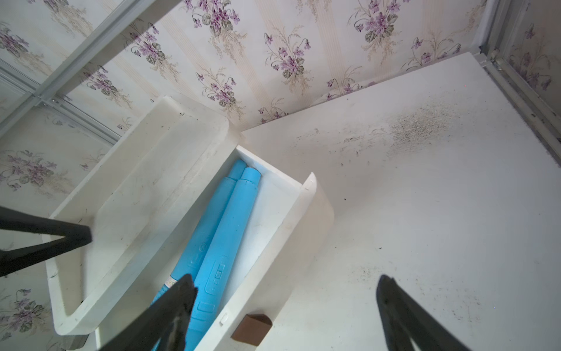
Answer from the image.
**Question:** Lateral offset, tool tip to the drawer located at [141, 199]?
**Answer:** 7.7 in to the left

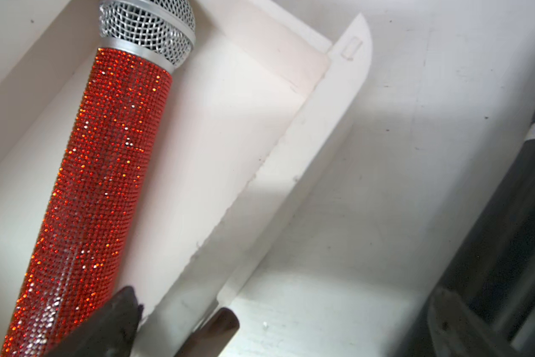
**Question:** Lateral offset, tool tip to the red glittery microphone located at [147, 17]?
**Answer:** 2.8 in to the left

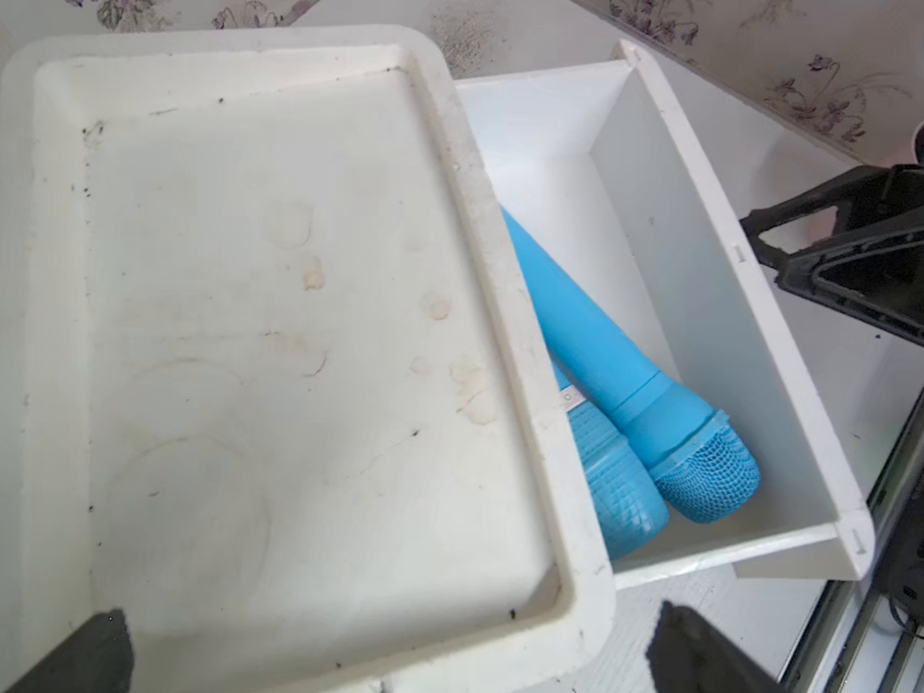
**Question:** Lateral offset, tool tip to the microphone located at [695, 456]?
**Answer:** 5.4 in to the right

